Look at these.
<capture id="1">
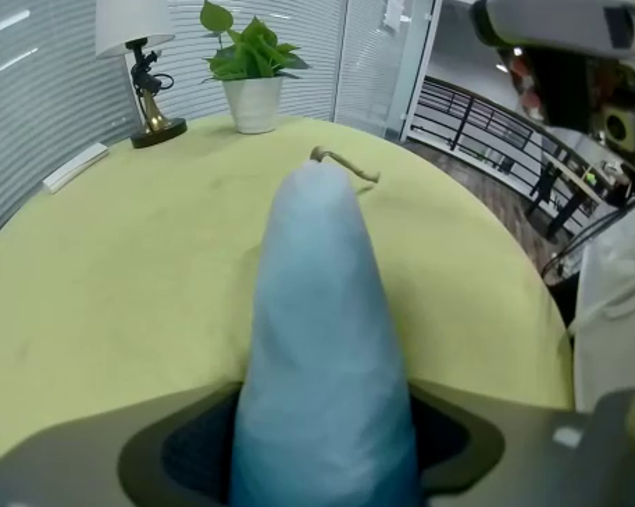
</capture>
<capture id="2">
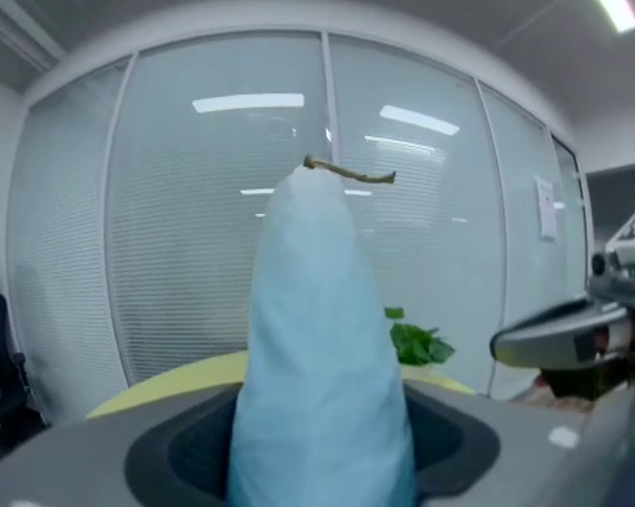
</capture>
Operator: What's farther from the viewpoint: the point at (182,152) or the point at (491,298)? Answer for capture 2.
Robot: the point at (491,298)
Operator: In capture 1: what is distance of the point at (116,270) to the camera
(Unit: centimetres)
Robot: 13.8 centimetres
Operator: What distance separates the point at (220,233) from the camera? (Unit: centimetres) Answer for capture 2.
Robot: 82.7 centimetres
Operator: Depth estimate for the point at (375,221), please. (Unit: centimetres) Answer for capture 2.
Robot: 93.2 centimetres
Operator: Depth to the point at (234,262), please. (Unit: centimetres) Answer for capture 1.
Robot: 15.2 centimetres
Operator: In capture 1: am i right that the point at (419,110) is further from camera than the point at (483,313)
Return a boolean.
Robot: true
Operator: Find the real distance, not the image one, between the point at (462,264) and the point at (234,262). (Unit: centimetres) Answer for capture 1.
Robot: 20.3 centimetres
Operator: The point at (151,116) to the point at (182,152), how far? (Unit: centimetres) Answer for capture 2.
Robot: 31.2 centimetres
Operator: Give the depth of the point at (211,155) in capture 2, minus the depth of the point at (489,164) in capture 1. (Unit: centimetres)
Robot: -172.3 centimetres
